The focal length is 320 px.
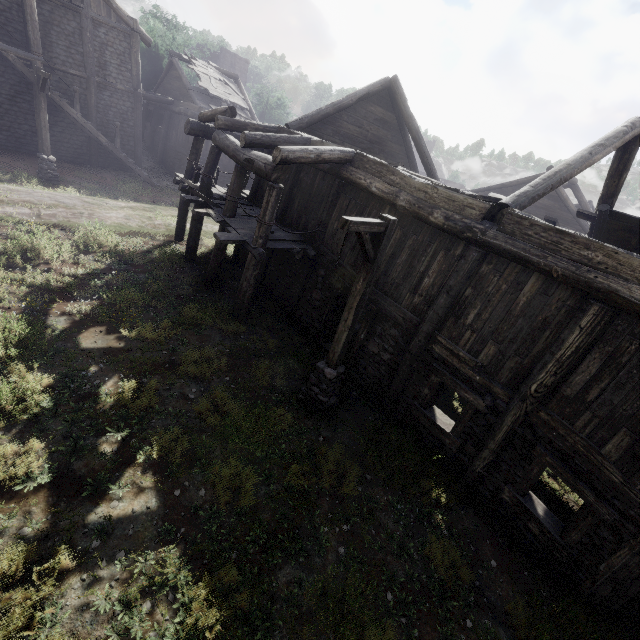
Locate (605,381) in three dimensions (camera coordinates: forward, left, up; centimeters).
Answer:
(532, -475, -102)

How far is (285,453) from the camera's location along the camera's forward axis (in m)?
6.57

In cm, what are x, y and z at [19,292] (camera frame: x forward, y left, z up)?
(852, 800, 73)

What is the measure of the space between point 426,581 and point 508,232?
21.1ft

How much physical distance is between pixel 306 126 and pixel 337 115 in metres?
1.72

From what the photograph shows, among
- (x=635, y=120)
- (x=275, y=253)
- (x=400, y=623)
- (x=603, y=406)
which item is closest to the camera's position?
(x=400, y=623)

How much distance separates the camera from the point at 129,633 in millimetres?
3807

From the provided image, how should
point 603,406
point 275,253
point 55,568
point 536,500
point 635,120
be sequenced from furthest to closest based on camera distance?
point 275,253, point 635,120, point 536,500, point 603,406, point 55,568

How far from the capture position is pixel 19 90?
16797 millimetres

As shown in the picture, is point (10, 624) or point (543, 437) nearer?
point (10, 624)

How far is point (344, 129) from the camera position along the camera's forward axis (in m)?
13.9

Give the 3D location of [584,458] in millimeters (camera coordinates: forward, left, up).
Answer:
(5527, -4569, -2392)

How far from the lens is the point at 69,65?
57.7 ft

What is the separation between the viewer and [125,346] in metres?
7.97

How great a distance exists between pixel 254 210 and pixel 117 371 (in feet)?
25.6

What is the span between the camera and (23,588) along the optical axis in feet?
12.1

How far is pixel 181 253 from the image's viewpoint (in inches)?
545

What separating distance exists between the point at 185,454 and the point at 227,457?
0.77 metres

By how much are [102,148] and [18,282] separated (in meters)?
16.2

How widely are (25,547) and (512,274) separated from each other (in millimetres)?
8673

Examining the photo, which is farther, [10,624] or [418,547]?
[418,547]

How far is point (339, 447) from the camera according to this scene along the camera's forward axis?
687 cm
